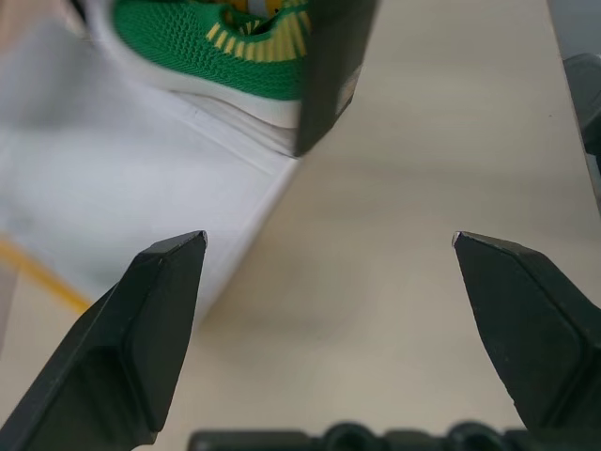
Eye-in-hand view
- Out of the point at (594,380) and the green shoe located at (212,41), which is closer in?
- the point at (594,380)
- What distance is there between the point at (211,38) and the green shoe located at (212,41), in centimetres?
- about 0.1 cm
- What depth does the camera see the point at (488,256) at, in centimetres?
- about 8.9 cm
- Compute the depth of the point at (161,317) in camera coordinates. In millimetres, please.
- about 72 mm
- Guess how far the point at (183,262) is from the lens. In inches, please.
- about 3.4 in
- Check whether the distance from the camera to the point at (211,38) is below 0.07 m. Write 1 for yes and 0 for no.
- 0
